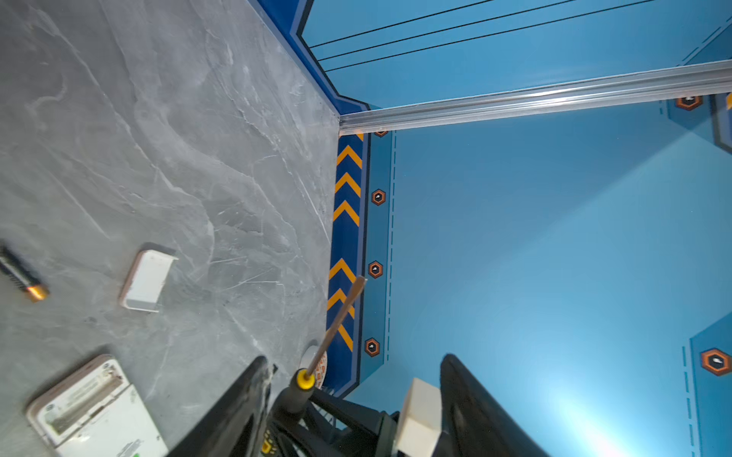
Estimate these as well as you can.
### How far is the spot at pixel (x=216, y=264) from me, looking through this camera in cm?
about 35.0 cm

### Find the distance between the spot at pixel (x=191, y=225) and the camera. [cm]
about 31.7 cm

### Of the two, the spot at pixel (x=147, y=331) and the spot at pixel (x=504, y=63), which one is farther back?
the spot at pixel (x=504, y=63)

